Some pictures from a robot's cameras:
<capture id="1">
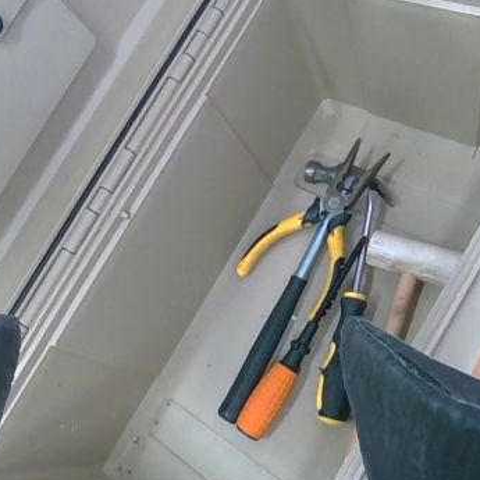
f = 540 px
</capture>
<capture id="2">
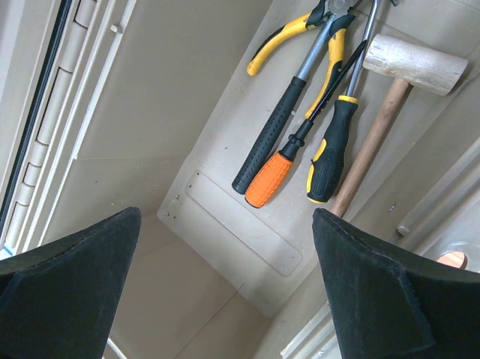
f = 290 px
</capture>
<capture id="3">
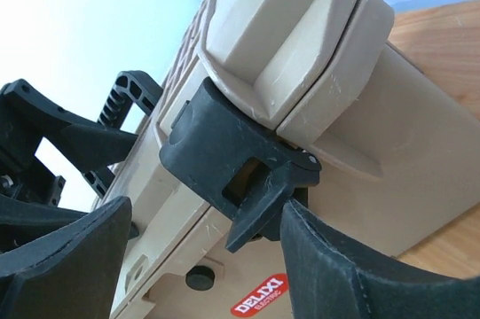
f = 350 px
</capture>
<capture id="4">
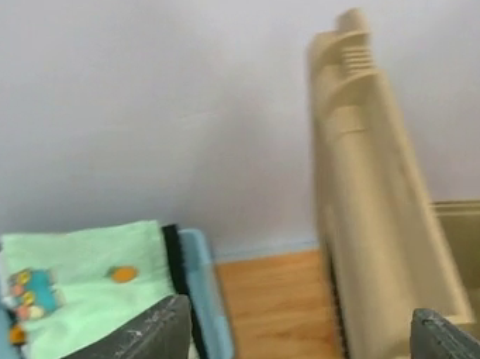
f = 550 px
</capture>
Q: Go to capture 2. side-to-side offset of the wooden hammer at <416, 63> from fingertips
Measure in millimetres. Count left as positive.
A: -149
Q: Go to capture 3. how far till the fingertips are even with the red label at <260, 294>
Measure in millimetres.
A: 28
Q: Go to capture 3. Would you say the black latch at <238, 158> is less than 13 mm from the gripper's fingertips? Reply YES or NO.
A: NO
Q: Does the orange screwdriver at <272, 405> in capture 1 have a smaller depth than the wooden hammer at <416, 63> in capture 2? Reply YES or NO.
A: NO
